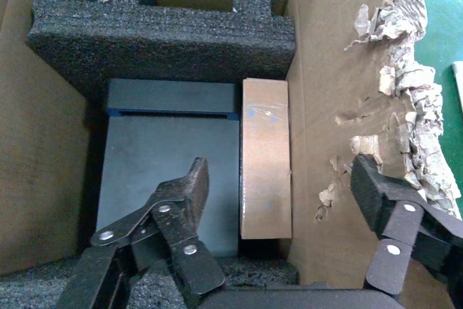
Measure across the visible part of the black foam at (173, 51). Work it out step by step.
Physical span ~ 27.7 cm
Opposite edges: (35, 51), (294, 51)
Apparent span = 294 - 35 = 259 px
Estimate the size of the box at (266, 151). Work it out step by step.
Physical span ~ 18.4 cm
Opposite edges: (266, 80), (266, 238)
Apparent span = 238 - 80 = 158 px
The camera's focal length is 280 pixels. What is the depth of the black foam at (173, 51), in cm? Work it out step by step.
Depth = focal length * physical span / apparent span = 280 * 27.7 / 259 = 29.9 cm
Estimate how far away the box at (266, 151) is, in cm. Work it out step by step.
Depth = focal length * physical span / apparent span = 280 * 18.4 / 158 = 32.6 cm
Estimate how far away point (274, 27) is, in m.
0.305
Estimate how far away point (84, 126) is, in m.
0.390
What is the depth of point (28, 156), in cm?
28.8
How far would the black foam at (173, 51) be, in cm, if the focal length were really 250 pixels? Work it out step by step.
Depth = focal length * physical span / apparent span = 250 * 27.7 / 259 = 26.7 cm
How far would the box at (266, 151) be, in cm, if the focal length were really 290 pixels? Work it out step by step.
Depth = focal length * physical span / apparent span = 290 * 18.4 / 158 = 33.8 cm
